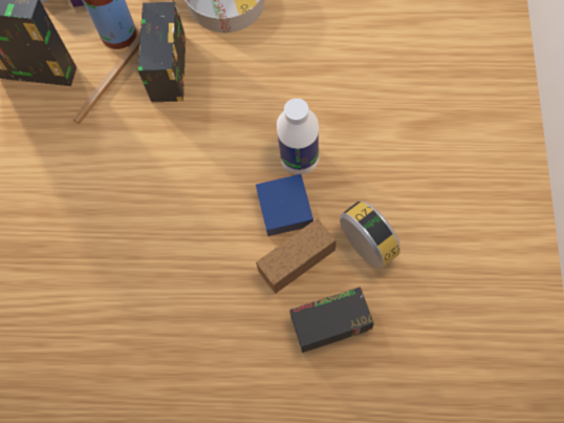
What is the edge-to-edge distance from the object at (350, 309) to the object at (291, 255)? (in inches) 1.4
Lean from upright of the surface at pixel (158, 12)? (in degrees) 90
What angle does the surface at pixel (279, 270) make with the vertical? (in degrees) 90
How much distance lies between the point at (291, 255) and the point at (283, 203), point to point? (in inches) 3.2
